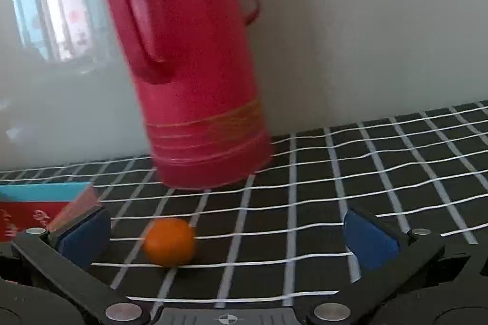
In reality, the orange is 4 centimetres wide.
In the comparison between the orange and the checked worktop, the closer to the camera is the orange.
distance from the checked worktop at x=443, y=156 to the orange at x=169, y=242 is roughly 29 centimetres
